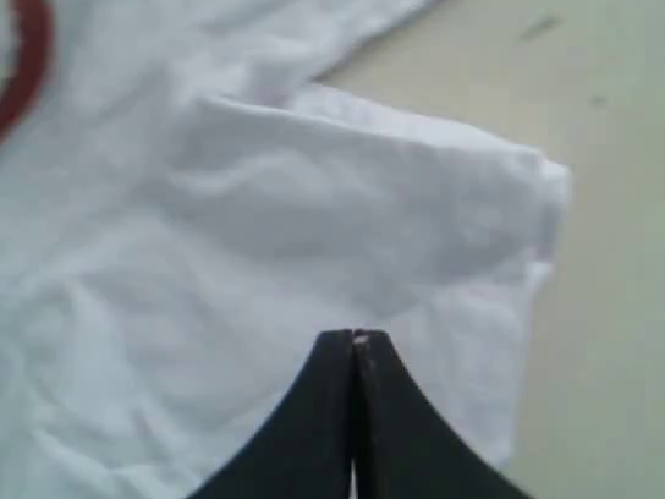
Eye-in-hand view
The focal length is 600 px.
Query: Give me the depth of the logo at <28, 48>.
Result: Estimated at 7.8 inches.
Query: Is the surface at <405, 49> less than 3 inches from the camera? Yes or no?
Result: No
Query: What distance is the surface at <396, 322> from the camera at?
Result: Roughly 8.0 inches.
